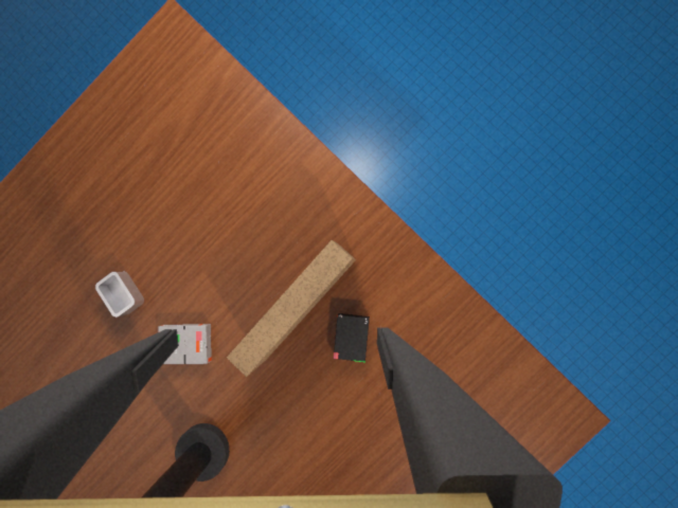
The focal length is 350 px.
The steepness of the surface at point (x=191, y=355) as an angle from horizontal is 0°.
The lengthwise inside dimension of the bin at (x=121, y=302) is 60 millimetres.
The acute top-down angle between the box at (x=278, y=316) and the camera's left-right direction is 48°.
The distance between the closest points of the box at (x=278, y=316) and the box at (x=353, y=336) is 39 millimetres.
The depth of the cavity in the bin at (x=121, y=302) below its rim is 21 millimetres.
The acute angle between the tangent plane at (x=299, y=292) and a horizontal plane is 0°.
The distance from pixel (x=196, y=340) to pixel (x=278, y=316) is 191 millimetres.
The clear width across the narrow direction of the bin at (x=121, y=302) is 38 millimetres.
